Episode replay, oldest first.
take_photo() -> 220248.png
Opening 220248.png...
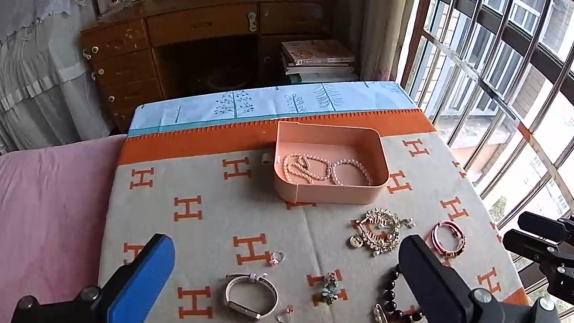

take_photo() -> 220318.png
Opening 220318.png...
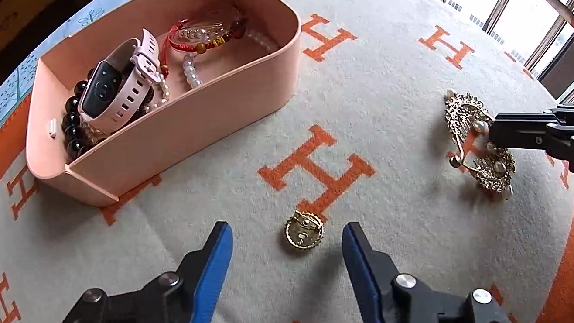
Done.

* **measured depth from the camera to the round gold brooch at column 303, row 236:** 12.7 cm
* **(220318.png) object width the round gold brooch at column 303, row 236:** 1.9 cm
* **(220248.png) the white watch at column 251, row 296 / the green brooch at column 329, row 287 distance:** 10.0 cm
